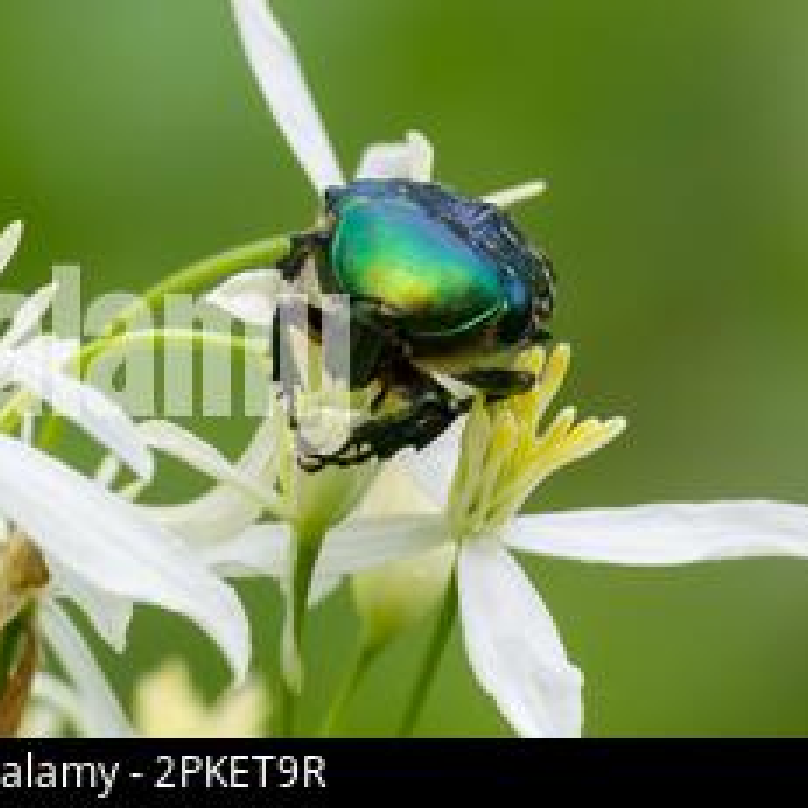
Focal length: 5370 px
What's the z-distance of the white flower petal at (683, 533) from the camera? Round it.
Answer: Somewhere near 23 centimeters.
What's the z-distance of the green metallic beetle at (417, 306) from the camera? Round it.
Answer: Somewhere near 23 centimeters.
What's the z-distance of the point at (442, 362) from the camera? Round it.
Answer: Somewhere near 23 centimeters.
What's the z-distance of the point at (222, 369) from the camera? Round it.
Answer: Somewhere near 23 centimeters.
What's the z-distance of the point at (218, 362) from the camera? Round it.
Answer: Somewhere near 23 centimeters.
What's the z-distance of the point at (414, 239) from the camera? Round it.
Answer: Somewhere near 23 centimeters.
